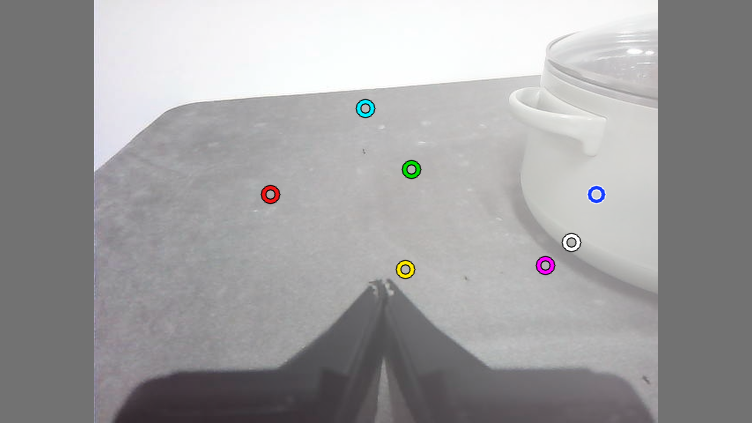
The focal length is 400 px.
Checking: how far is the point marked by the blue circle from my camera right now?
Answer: 262 mm.
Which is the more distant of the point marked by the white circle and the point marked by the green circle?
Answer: The point marked by the green circle.
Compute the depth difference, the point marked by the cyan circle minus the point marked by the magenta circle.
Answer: 339 mm.
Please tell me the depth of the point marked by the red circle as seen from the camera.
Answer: 440 mm.
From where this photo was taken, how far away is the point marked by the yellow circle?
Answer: 324 mm.
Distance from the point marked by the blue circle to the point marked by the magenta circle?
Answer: 77 mm.
